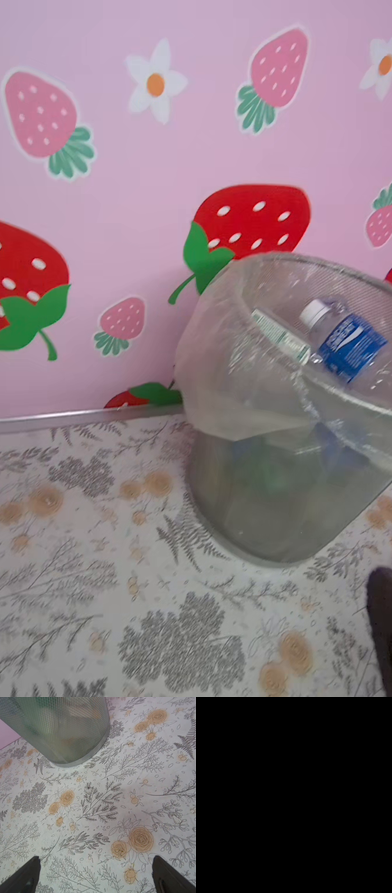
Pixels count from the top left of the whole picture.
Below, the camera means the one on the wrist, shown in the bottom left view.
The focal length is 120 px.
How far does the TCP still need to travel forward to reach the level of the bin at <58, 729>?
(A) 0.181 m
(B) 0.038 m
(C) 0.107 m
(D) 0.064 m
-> (A)
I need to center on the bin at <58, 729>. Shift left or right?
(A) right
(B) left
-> (B)
